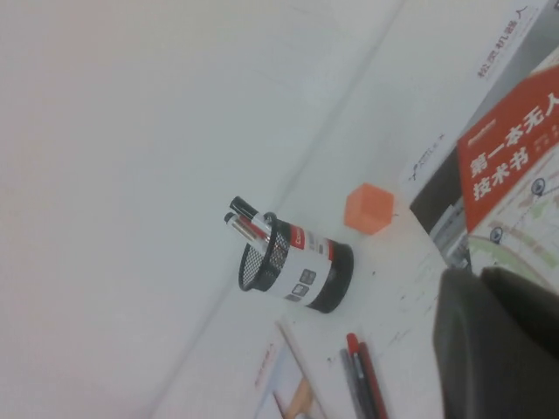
(1) What distance separates the spot at (430, 33) from the camera?
Solution: About 596 mm.
(2) I'd like to know the distance between the spot at (77, 16) and the spot at (424, 303).
Solution: About 579 mm.
(3) Estimate the distance from the camera to the spot at (100, 140).
Solution: About 798 mm.
